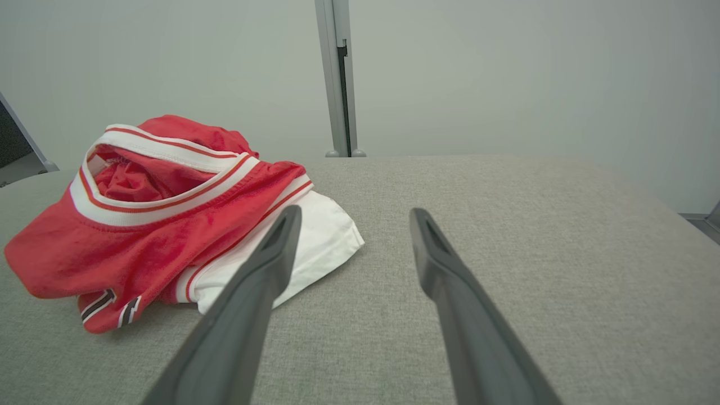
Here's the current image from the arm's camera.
Input: nearer the camera? the garment at (x=169, y=214) or point (x=472, y=174)
Output: the garment at (x=169, y=214)
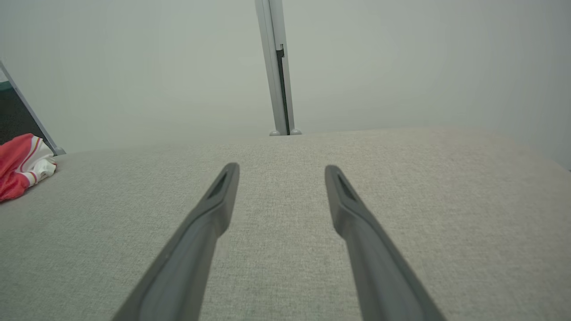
Input: nearer the camera? point (x=501, y=49) or point (x=219, y=192)
Output: point (x=219, y=192)
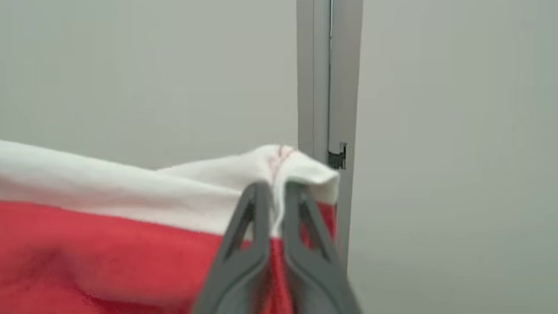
Input: nearer the camera? point (x=427, y=262) or the metal post at (x=326, y=10)
Output: the metal post at (x=326, y=10)
